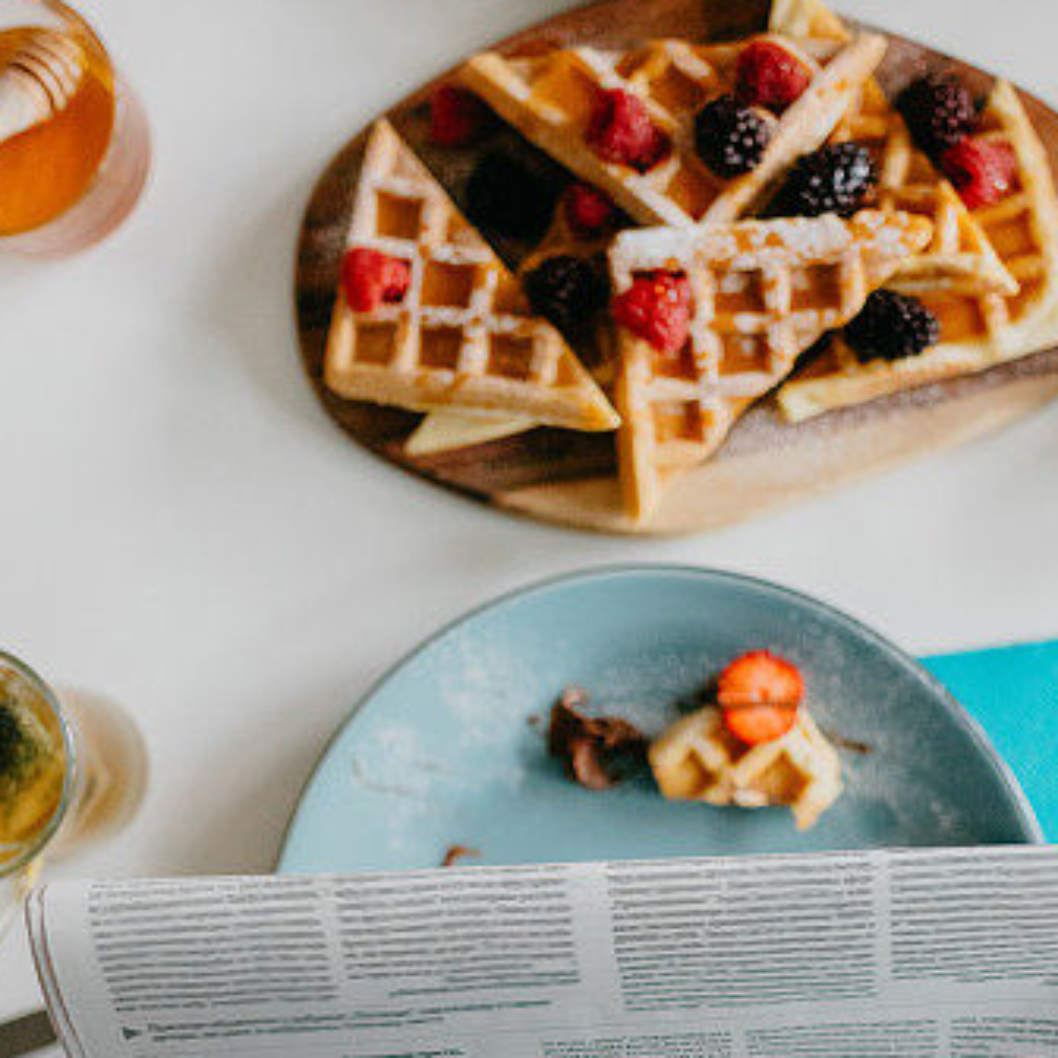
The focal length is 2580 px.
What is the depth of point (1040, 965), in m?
0.73
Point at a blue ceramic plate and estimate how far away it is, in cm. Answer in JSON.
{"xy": [643, 672], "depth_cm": 84.0}
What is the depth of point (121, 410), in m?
0.87
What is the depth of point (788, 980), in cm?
74.2
